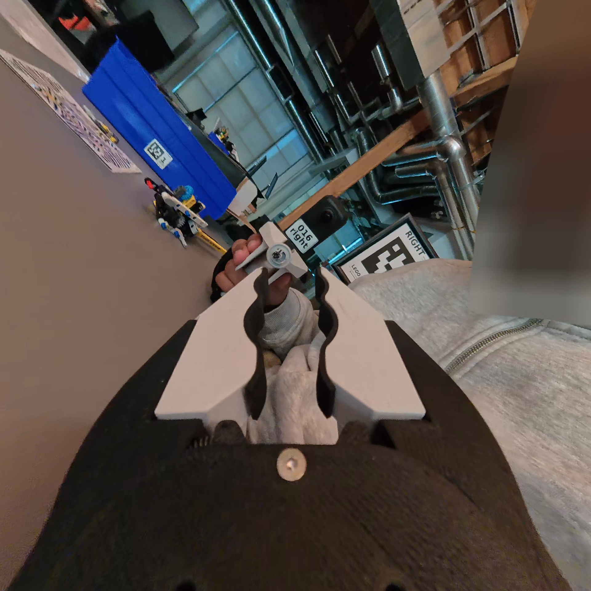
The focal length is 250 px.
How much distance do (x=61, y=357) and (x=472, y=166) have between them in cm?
385.4

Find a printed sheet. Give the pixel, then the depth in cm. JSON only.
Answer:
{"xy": [80, 128], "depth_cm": 31.6}

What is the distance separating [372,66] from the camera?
3.347 metres

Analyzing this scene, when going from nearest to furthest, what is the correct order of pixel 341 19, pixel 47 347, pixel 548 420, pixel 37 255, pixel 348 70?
pixel 47 347 < pixel 37 255 < pixel 548 420 < pixel 341 19 < pixel 348 70

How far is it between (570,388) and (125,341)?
12.88 inches

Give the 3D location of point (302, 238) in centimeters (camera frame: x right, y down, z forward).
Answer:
(1.0, -7.9, 34.2)

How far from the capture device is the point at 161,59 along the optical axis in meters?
1.969

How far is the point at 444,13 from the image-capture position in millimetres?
2388

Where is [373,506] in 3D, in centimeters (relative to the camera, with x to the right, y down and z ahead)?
(1.4, 3.8, 4.5)

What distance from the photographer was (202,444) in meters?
0.061

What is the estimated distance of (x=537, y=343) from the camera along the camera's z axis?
228 mm

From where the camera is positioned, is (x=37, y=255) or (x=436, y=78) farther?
(x=436, y=78)

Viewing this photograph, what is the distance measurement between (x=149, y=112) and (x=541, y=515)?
2.192ft

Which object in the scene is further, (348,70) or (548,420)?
(348,70)

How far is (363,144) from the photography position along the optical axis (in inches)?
149.60

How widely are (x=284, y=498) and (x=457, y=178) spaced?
3023mm

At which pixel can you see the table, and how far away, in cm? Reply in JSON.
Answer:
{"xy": [64, 255], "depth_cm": 16.6}

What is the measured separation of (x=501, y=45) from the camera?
7.517 feet

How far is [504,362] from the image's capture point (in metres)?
0.226
